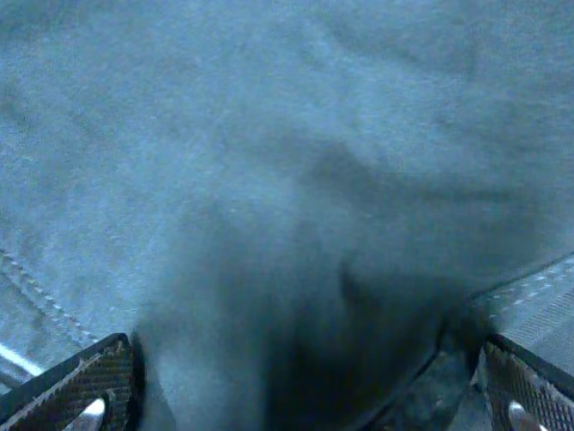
Not the pixel distance, the real one: how far is point (136, 56) from point (165, 141), in inches? Roughly is fine. Just the number.
1
How much distance lies between point (250, 194) and point (52, 176), point to point, in inches? Roughly is fine. Just the number.
2
Can you tell how far point (54, 114) is from the camera, in inches? Roughly is fine. Just the number.
4
How far apart, point to point, are point (54, 114) and point (321, 65), in inches? Roughly is fine. Just the number.
3
